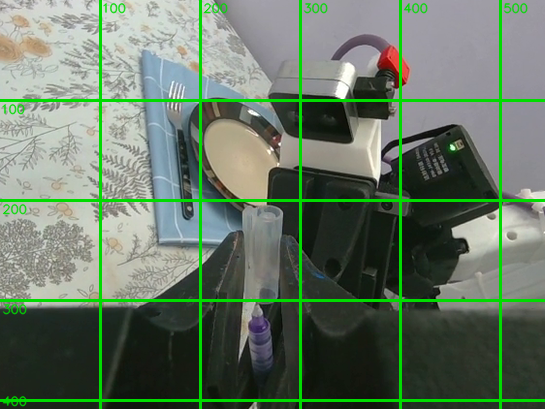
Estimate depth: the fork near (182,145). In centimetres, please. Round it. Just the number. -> 51
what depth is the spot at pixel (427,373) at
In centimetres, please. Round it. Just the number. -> 3
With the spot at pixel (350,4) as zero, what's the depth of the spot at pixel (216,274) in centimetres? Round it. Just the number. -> -63
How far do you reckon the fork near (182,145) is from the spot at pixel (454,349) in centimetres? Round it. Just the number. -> 51
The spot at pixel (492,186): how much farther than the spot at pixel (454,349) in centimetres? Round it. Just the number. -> 21
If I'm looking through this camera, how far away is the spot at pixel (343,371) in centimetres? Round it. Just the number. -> 4
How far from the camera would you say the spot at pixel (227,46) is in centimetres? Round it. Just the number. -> 76
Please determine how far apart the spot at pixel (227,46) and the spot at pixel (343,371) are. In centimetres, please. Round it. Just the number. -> 80
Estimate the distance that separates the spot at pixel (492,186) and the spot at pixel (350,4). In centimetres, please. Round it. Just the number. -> 62
